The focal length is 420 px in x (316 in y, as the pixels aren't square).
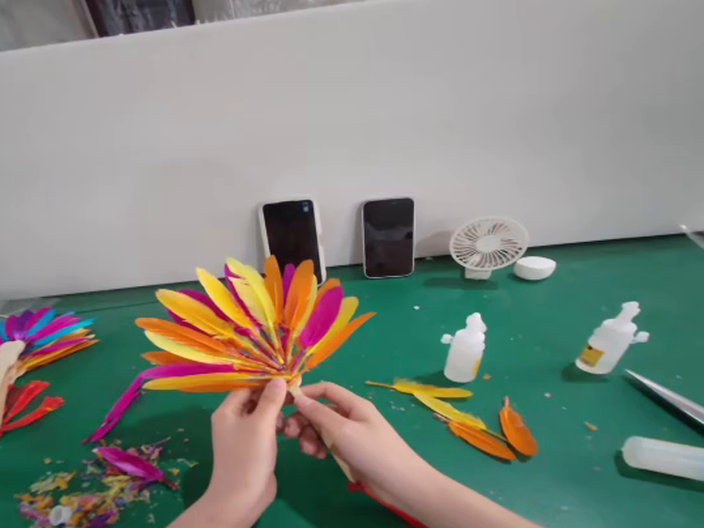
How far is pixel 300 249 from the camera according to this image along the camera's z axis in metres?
0.936

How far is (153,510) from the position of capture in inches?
10.56

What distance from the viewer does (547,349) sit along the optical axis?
490mm

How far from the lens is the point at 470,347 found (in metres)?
0.414

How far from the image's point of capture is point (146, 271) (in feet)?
2.097

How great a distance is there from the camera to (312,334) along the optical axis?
0.328 metres

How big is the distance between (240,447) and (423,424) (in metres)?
0.186

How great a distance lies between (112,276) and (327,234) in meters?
0.359

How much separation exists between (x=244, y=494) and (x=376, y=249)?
772 mm

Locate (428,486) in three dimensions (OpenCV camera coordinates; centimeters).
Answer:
(4.8, 17.6, 23.8)

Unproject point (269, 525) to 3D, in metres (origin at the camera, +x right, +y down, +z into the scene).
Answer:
(-0.056, 0.247, 0.258)

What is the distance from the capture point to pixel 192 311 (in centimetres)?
30.8

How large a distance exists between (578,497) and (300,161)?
21.85 inches

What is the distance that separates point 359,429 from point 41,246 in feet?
1.970

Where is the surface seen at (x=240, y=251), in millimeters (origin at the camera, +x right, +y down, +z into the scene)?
(-173, -27, 651)

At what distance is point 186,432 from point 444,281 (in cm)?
46.4

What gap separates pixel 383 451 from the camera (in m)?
0.253

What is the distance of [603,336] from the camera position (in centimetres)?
43.3
